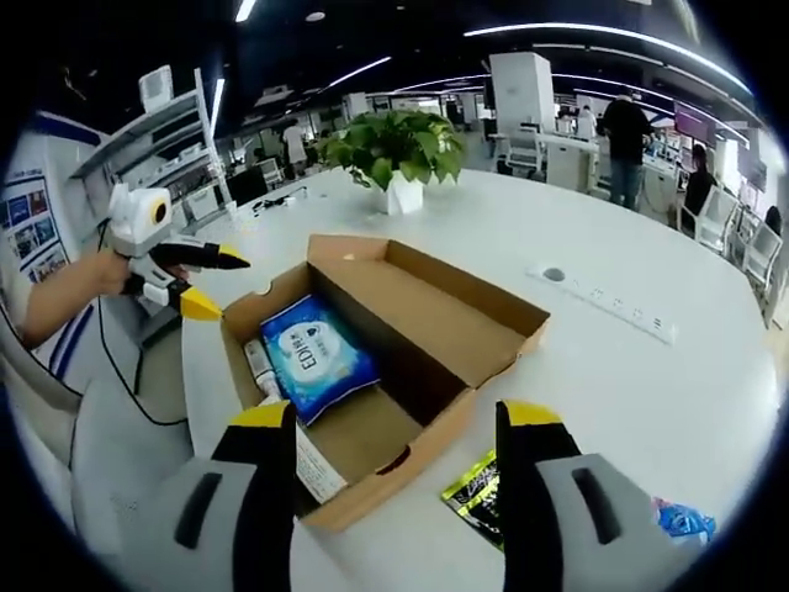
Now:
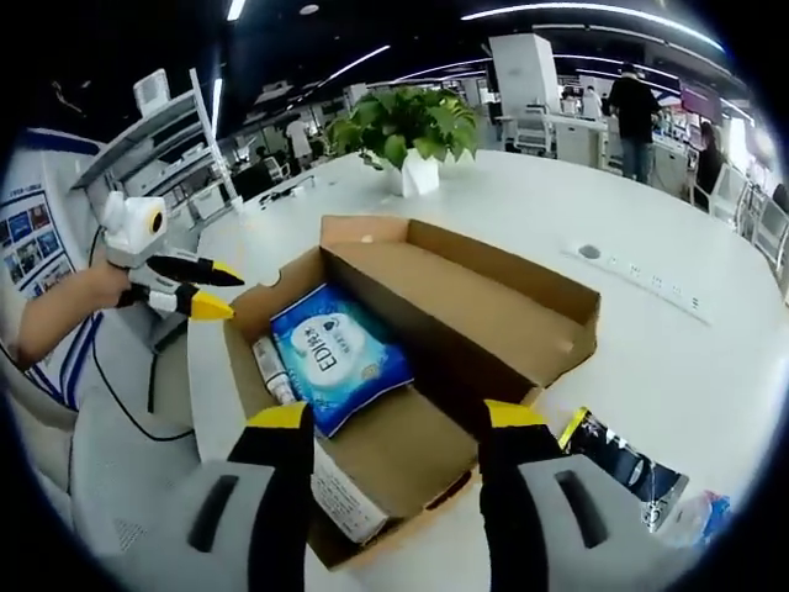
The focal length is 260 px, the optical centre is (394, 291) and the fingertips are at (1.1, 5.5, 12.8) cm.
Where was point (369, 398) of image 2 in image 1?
[343, 393]
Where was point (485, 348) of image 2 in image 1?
[432, 356]
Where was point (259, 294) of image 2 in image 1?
[251, 301]
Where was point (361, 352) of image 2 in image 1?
[337, 355]
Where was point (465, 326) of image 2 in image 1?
[420, 337]
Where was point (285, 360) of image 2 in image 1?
[272, 360]
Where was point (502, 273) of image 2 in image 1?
[464, 292]
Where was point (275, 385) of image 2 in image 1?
[263, 380]
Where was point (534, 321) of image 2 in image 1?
[485, 335]
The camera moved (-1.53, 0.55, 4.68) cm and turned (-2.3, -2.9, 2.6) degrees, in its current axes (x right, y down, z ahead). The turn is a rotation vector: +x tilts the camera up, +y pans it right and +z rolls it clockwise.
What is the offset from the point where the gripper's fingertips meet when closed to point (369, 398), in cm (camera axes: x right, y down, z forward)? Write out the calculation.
In image 1: (343, 393)
Lens distortion: too large to triangulate
Estimated depth ~ 21.6 cm
Right of the camera ~ -2.2 cm
Down from the camera ~ 9.4 cm
Offset = (right, down, depth) - fingertips = (-2.2, 9.4, 21.6) - (1.1, 5.5, 12.8) = (-3.3, 3.9, 8.8) cm
Is that point where the fingertips would close? no
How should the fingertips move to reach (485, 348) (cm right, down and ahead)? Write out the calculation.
In image 1: (432, 356)
Lens distortion: too large to triangulate
Estimated depth ~ 15.2 cm
Right of the camera ~ 5.6 cm
Down from the camera ~ 3.5 cm
Offset = (right, down, depth) - fingertips = (5.6, 3.5, 15.2) - (1.1, 5.5, 12.8) = (4.5, -2.0, 2.4) cm
Is that point where the fingertips would close? no
